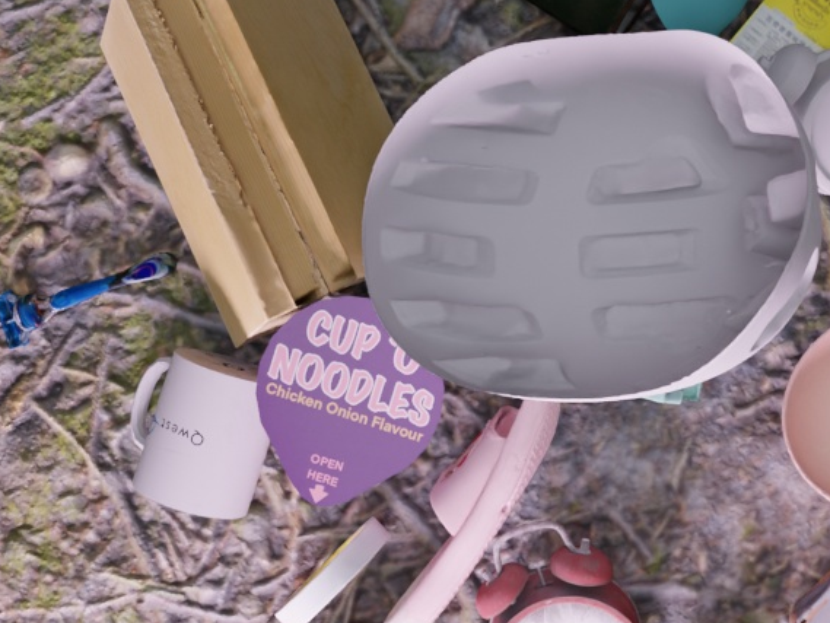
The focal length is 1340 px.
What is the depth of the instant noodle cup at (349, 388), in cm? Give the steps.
Endpoints: (279, 329), (404, 470)
Real size ≈ 12.9 cm
Size in the image = √((404 - 279)² + (470 - 329)²) = 188 px
Distance from the camera = focal length × real size / size in the image = 1340 × 12.9 / 188 = 91.9 cm
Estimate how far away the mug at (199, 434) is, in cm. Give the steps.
Endpoints: (198, 350), (198, 516)
Real size ≈ 11.9 cm
Size in the image = 516 - 350 = 166 px
Distance from the camera = focal length × real size / size in the image = 1340 × 11.9 / 166 = 96.1 cm
